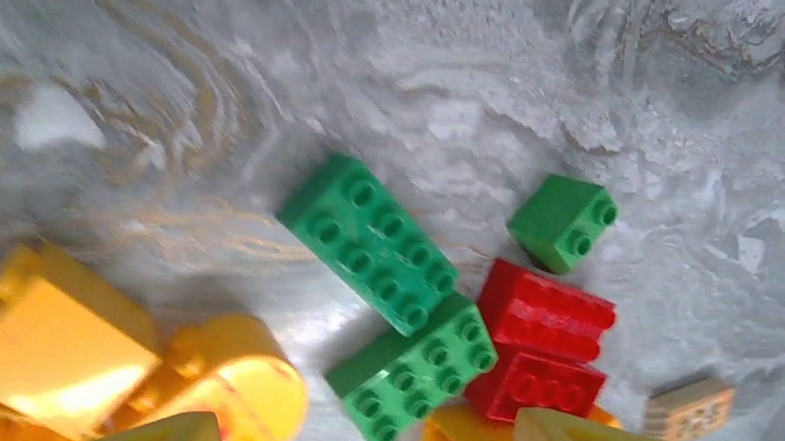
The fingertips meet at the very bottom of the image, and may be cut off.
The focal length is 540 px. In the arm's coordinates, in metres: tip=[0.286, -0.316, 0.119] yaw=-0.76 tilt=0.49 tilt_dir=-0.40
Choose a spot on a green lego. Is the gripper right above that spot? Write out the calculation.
Green lego: pixel (562, 219)
Going straight down, the gripper lands at: (230, 269)
Offset right in the picture: about 0.126 m
Offset up in the picture: about 0.010 m
Picture right, in the arm's axes = (cos(yaw), sin(yaw)) = (cos(-0.76), sin(-0.76)) = (0.725, -0.689)
Picture up, in the arm's axes = (-sin(yaw), cos(yaw)) = (0.689, 0.725)
Move = offset right * picture right + offset up * picture up = 0.126 * (0.725, -0.689) + 0.010 * (0.689, 0.725) = (0.098, -0.080) m
Goal = tip + move = (0.286, -0.316) + (0.098, -0.080) = (0.384, -0.396) m
Length of the move = sqrt(0.098^2 + (-0.080)^2) = 0.127 m
Lined up (within 0.02 m)? 0.127 >= 0.02, so no
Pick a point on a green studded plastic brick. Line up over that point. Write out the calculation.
Green studded plastic brick: pixel (342, 215)
Going straight down, the gripper lands at: (230, 269)
Offset right in the picture: about 0.034 m
Offset up in the picture: about 0.020 m
Picture right, in the arm's axes = (cos(yaw), sin(yaw)) = (cos(-0.76), sin(-0.76)) = (0.725, -0.689)
Picture up, in the arm's axes = (-sin(yaw), cos(yaw)) = (0.689, 0.725)
Move = offset right * picture right + offset up * picture up = 0.034 * (0.725, -0.689) + 0.020 * (0.689, 0.725) = (0.038, -0.009) m
Goal = tip + move = (0.286, -0.316) + (0.038, -0.009) = (0.324, -0.325) m
Length of the move = sqrt(0.038^2 + (-0.009)^2) = 0.039 m
Already lined up (within 0.02 m)? 0.039 >= 0.02, so no
